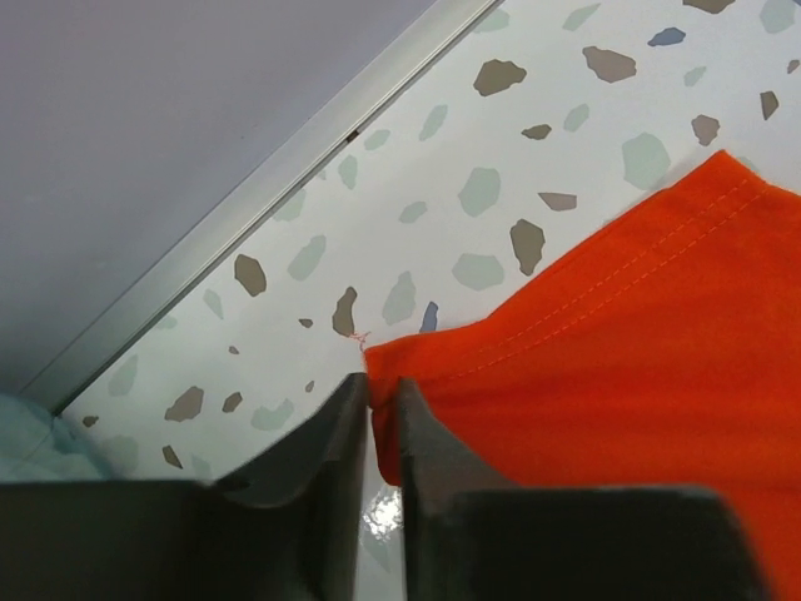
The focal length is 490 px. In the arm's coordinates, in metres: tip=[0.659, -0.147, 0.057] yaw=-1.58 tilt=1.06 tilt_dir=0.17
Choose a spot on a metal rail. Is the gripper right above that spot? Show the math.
Metal rail: pixel (252, 202)
Going straight down, the gripper lands at: (411, 387)
Gap right in the picture: about -0.073 m
Gap up in the picture: about 0.080 m
Picture right, in the arm's axes = (cos(yaw), sin(yaw)) = (cos(-1.58), sin(-1.58)) = (-0.009, -1.000)
Picture up, in the arm's axes = (-sin(yaw), cos(yaw)) = (1.000, -0.009)
Move = gap right * picture right + gap up * picture up = -0.073 * (-0.009, -1.000) + 0.080 * (1.000, -0.009) = (0.081, 0.072) m
Target = tip + move = (0.659, -0.147) + (0.081, 0.072) = (0.740, -0.075) m
Length of the move = sqrt(0.081^2 + 0.072^2) = 0.108 m
Lined up (within 0.02 m)? 0.108 >= 0.02, so no
